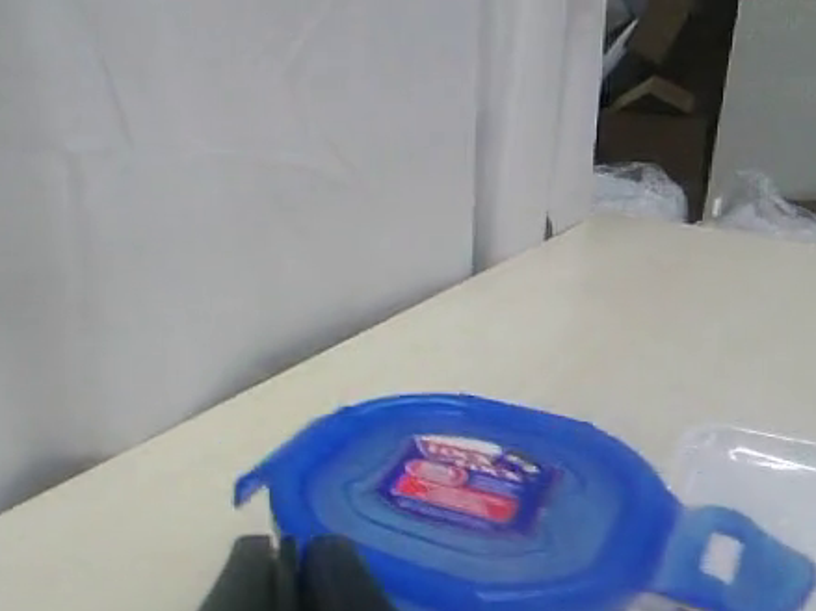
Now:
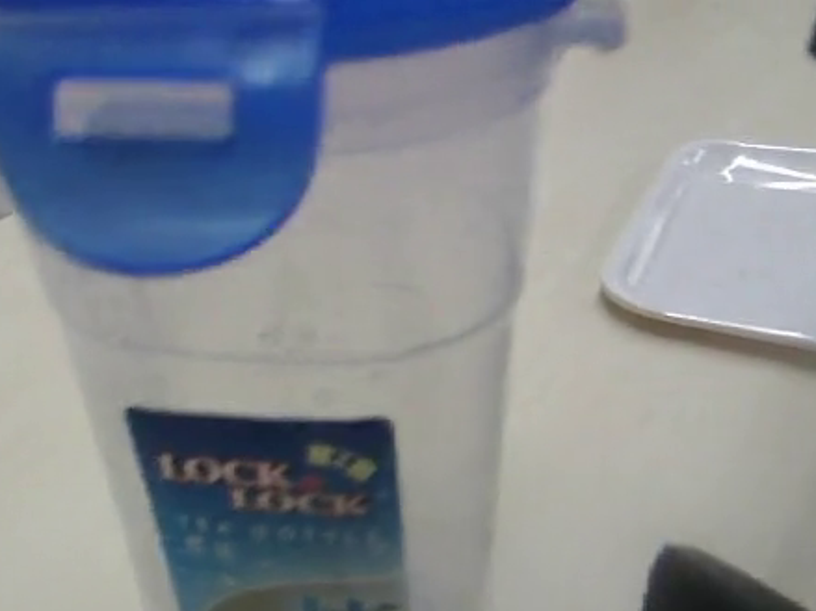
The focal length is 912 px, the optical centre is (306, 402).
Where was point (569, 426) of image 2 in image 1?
out of view
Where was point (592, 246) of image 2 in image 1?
hidden
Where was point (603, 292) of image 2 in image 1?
hidden
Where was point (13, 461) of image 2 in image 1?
out of view
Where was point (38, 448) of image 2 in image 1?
out of view
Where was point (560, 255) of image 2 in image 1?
hidden
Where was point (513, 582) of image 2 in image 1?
out of view
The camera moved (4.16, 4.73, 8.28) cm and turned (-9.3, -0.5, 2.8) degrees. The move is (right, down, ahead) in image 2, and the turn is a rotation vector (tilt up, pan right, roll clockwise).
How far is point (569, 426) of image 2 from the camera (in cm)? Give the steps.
In image 1: out of view, so can't triangulate
Depth by eye ≈ 30.0 cm
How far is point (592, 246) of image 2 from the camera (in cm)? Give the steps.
In image 1: hidden, so can't triangulate
Depth by eye ≈ 40.2 cm
